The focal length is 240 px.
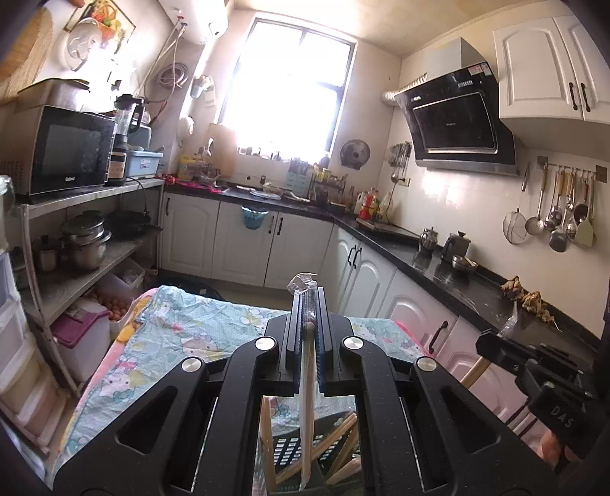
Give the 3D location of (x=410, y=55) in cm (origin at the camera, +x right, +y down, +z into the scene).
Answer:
(113.8, -201.6, 171.9)

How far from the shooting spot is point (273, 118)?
1.982 metres

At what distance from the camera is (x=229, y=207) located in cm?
151.2

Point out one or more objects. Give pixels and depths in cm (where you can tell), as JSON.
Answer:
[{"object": "clear plastic sleeve", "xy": [307, 382]}, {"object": "metal shelf", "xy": [95, 195]}, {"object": "black slotted basket", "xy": [294, 450]}, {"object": "light blue cartoon cloth", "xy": [198, 324], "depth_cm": 49.2}, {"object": "black counter", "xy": [439, 267]}]

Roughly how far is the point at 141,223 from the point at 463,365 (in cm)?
169.2

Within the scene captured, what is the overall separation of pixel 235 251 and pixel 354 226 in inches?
32.77

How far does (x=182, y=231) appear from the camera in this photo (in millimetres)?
1493

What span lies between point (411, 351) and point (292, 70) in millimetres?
2452

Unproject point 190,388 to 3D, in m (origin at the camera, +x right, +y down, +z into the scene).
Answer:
(-0.034, 0.043, 0.054)

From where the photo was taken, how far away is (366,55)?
6.087ft

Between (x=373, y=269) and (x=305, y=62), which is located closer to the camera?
(x=373, y=269)

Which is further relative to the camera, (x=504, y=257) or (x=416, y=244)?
(x=416, y=244)

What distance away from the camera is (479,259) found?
3.338 ft

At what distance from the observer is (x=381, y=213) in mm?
1872

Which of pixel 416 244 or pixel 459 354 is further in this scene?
pixel 416 244

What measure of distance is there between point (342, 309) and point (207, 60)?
2.317 m

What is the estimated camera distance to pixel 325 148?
2152 mm

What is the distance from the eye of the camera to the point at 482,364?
115 mm
